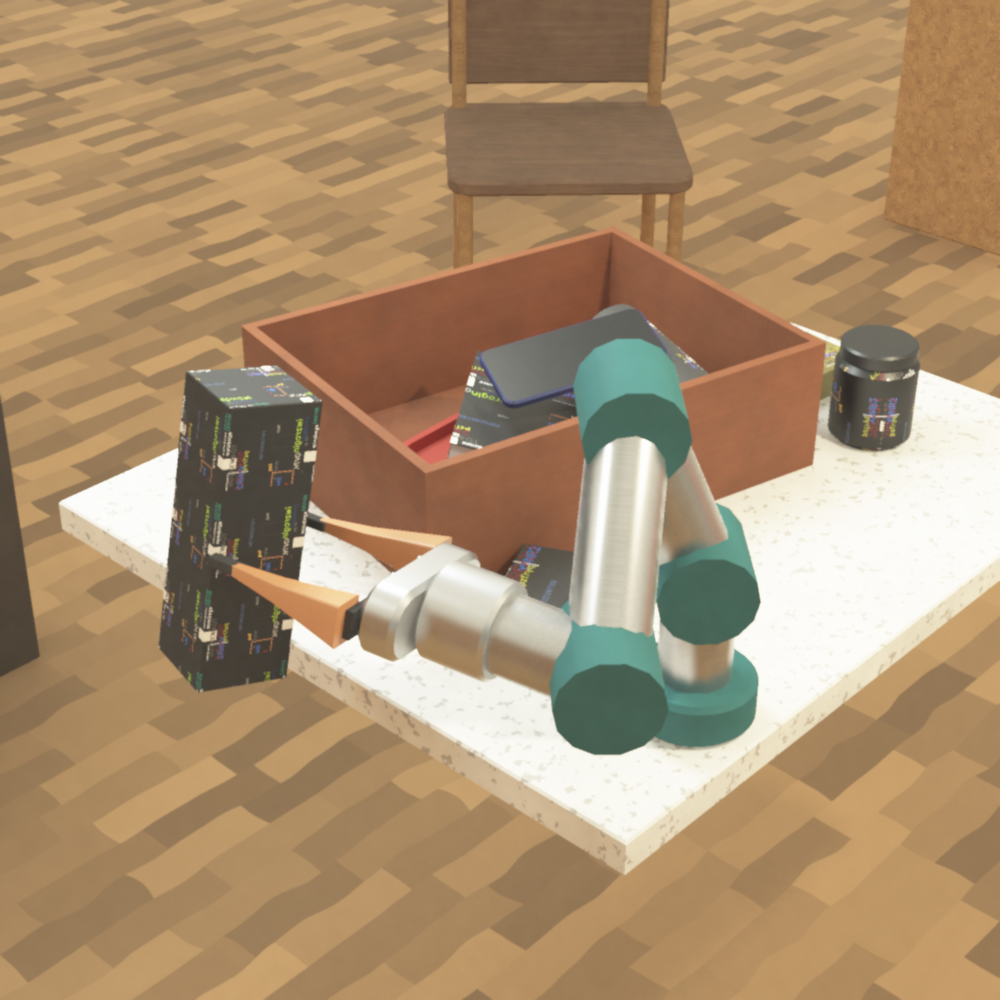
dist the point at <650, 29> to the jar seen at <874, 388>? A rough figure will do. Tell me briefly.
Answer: 2.1 m
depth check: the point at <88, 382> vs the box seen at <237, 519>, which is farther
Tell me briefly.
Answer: The farther one is the point at <88, 382>.
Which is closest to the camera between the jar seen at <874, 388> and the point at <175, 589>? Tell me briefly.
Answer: Pretty sure it's the point at <175, 589>.
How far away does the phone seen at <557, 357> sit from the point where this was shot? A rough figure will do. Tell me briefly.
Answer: 1.6 m, roughly.
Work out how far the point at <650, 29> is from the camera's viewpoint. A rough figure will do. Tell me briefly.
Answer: Maybe 3.5 m.
